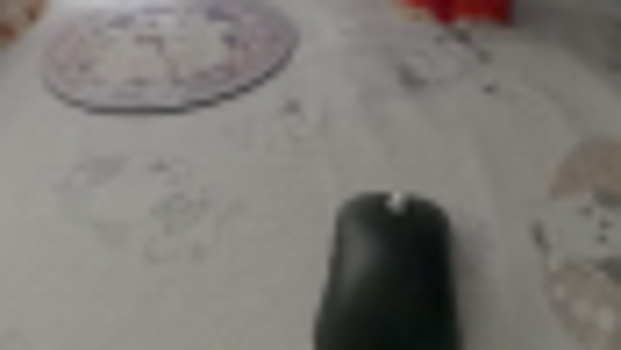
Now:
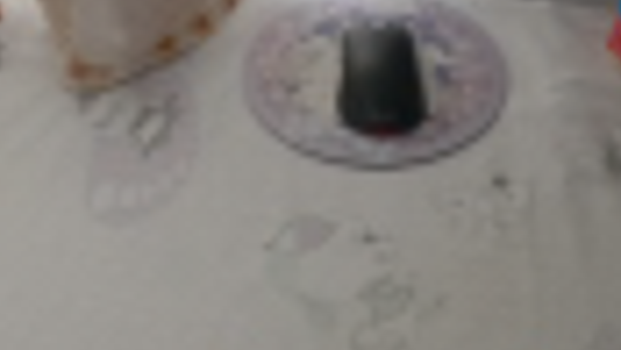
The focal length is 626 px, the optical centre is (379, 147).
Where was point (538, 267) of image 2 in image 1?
[342, 167]
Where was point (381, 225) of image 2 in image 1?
[173, 153]
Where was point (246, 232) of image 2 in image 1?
[38, 178]
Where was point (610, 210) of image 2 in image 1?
[412, 116]
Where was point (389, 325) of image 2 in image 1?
[184, 233]
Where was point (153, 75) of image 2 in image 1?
out of view
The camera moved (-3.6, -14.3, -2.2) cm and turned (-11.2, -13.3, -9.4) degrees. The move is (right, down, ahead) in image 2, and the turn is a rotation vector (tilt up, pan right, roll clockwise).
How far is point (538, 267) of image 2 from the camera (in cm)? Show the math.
In image 1: (342, 167)
Lens distortion: too large to triangulate
Depth ≈ 41.1 cm
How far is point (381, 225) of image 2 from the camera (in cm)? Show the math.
In image 1: (173, 153)
Lens distortion: too large to triangulate
Depth ≈ 43.0 cm
